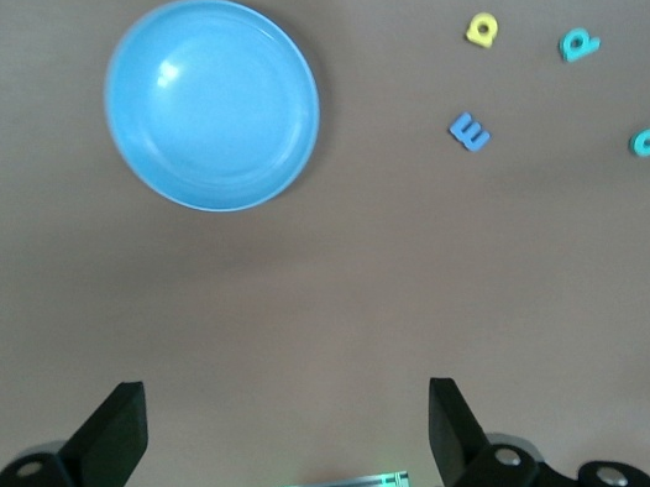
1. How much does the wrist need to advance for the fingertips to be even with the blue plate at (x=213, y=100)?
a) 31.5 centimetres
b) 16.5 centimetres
a) 31.5 centimetres
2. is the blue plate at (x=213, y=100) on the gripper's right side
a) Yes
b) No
b) No
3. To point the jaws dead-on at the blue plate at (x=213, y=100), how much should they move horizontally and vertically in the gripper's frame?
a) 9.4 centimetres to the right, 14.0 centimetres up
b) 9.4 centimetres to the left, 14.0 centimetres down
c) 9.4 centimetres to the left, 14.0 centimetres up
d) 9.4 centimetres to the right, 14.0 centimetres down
c) 9.4 centimetres to the left, 14.0 centimetres up
